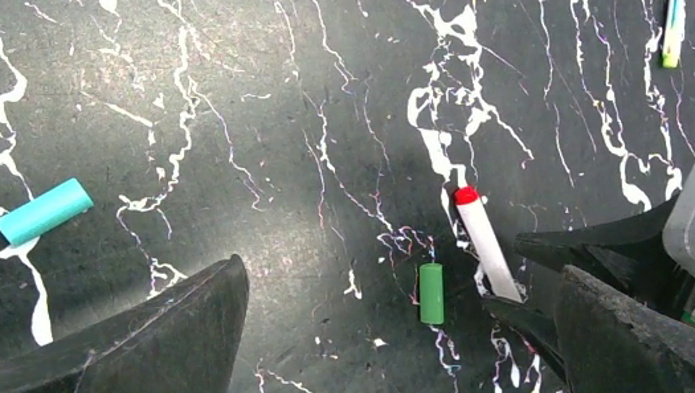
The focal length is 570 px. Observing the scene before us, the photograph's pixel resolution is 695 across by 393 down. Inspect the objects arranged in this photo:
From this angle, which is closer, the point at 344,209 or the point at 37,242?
the point at 37,242

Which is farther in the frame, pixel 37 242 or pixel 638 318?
pixel 37 242

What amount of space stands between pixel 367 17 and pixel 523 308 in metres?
0.16

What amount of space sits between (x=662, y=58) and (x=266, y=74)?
283 mm

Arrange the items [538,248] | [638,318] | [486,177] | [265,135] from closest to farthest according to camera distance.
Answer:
[638,318]
[265,135]
[538,248]
[486,177]

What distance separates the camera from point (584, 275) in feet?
0.41

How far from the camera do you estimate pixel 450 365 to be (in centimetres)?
31.4

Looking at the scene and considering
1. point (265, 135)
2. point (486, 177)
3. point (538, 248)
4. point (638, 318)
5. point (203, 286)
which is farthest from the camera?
point (486, 177)

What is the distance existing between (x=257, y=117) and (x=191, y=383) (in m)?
0.16

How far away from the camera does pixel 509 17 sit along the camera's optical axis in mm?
318

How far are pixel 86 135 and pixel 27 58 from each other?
34 mm

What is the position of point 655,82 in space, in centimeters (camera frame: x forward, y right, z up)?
(37.7, 21.4, 7.9)

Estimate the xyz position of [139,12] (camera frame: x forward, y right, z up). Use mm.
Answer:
(238, -82, 74)

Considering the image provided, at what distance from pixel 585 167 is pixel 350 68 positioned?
0.17 metres

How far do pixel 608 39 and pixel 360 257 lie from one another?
219 mm

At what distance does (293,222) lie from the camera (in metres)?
0.27

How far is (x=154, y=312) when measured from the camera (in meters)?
0.11

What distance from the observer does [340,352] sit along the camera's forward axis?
0.934 feet

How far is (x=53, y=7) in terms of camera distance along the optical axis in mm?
225

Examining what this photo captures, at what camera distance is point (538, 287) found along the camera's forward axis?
0.34 meters

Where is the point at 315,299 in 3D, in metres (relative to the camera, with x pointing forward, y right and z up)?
(0.277, -0.015, -0.049)

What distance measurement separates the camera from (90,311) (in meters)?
0.24

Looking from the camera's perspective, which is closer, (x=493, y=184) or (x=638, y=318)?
(x=638, y=318)
